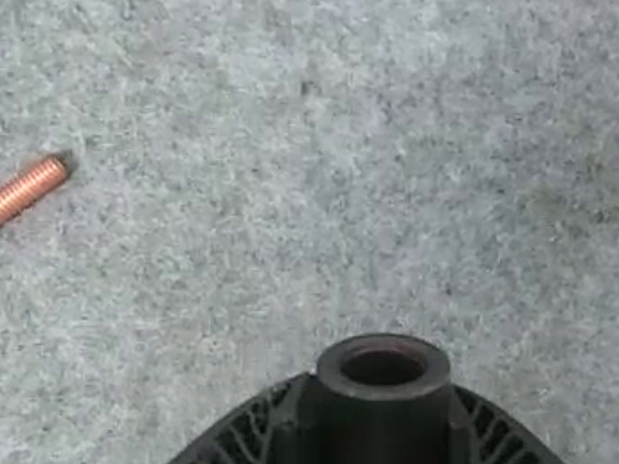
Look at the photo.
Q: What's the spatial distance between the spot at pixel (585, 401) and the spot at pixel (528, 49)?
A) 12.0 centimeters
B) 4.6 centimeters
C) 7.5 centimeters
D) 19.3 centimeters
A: A)
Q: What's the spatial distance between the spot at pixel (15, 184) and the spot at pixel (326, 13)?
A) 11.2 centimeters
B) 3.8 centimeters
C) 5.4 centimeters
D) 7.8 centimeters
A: A)
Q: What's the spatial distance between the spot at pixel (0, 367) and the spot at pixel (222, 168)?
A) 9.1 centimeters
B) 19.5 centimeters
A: A)
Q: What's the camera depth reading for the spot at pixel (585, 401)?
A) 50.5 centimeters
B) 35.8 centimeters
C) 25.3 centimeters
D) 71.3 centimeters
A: C)
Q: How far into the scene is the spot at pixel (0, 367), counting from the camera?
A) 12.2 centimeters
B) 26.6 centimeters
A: B)
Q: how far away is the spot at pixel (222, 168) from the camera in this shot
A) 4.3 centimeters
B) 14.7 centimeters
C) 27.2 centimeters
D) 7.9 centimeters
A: C)
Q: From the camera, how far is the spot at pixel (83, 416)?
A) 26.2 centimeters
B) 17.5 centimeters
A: A)
